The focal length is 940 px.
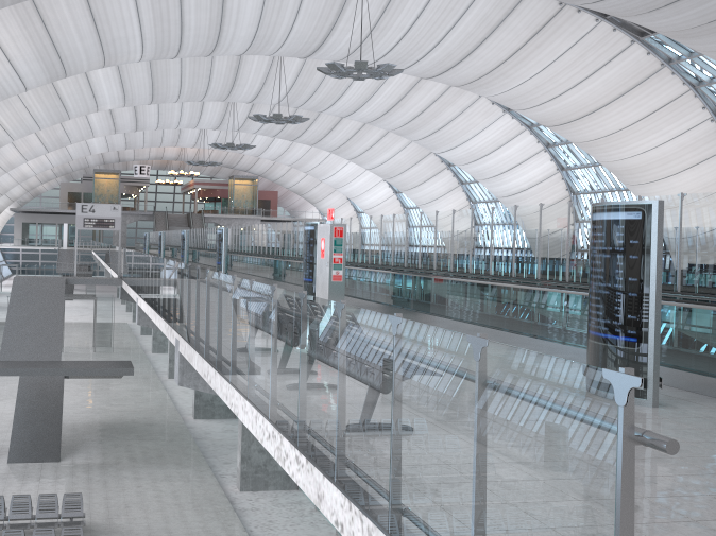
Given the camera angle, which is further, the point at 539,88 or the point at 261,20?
the point at 539,88

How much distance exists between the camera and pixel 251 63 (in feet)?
206

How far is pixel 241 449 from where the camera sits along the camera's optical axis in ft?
80.0

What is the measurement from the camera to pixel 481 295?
590 inches

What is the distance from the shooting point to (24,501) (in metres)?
19.7

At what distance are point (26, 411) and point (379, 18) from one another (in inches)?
1089

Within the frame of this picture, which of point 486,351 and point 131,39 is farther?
point 131,39

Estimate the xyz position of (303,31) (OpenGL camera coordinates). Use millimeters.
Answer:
(-2817, 12183, -48056)

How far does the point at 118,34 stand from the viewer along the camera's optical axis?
44.9 metres

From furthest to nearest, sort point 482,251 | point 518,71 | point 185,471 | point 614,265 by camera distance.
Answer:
1. point 518,71
2. point 185,471
3. point 482,251
4. point 614,265

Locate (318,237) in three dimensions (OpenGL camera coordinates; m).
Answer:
(-0.85, 0.65, -19.88)

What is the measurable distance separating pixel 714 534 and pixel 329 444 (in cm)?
211

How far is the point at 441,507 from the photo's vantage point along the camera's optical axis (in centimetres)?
394

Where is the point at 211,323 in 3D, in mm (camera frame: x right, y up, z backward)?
(-1643, -621, -10535)

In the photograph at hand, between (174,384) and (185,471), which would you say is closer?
(185,471)

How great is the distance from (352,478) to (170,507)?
721 inches

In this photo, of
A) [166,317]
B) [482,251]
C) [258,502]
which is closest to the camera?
[166,317]

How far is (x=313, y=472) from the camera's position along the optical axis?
6034 millimetres

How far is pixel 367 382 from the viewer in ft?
16.2

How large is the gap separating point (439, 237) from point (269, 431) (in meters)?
13.8

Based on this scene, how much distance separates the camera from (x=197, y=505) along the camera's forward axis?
74.2ft

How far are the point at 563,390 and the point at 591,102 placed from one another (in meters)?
52.1

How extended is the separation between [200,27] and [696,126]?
27340 mm
